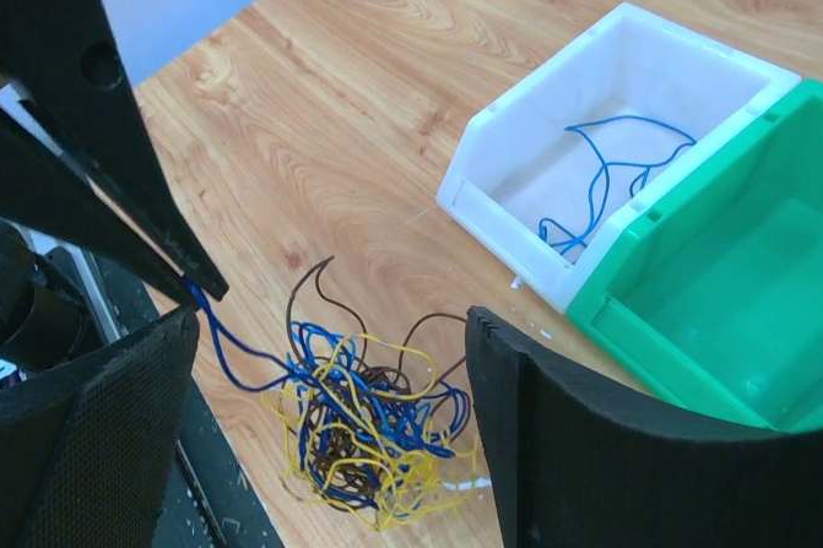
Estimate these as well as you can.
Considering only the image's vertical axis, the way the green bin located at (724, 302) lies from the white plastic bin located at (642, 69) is down.
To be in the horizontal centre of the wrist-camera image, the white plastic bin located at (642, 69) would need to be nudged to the left.
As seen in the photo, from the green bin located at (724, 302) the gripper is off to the left.
